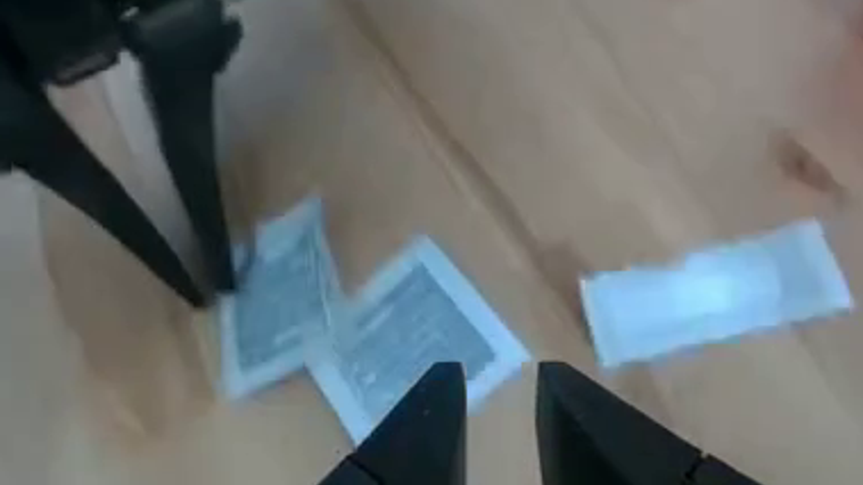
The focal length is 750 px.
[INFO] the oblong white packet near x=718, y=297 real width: 2.4 centimeters
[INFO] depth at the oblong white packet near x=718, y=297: 18.6 centimeters
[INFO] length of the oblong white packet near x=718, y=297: 6.3 centimeters
